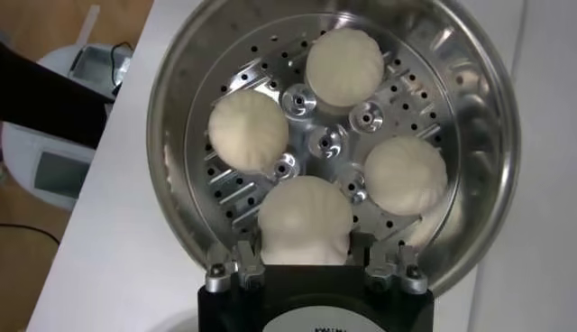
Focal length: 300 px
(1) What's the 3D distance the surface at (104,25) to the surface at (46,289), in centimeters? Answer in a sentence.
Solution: The actual distance between the surface at (104,25) and the surface at (46,289) is close to 124.7 centimeters.
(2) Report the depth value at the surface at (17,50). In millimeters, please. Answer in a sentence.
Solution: The distance between the lens and the surface at (17,50) is 1242 millimeters.
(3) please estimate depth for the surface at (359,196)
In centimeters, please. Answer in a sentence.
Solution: Measured from the camera, the surface at (359,196) is 29.6 centimeters away.
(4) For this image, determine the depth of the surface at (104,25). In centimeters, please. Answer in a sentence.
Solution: Measured from the camera, the surface at (104,25) is 126.6 centimeters away.
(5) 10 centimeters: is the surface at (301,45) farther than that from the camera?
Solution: Yep
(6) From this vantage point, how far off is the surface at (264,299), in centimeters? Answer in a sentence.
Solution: The surface at (264,299) is at a depth of 14.2 centimeters.
